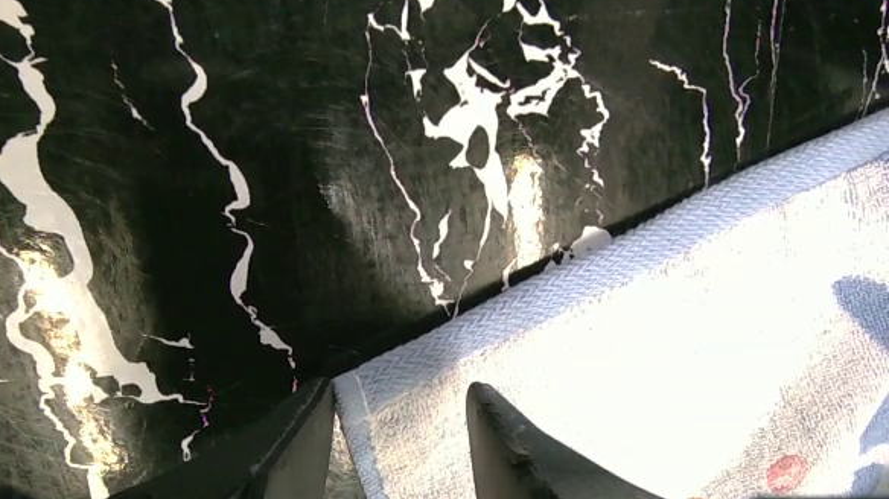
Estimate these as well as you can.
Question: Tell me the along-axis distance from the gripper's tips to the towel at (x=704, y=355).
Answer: ~3.4 centimeters

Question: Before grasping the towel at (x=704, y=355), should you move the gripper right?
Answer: yes

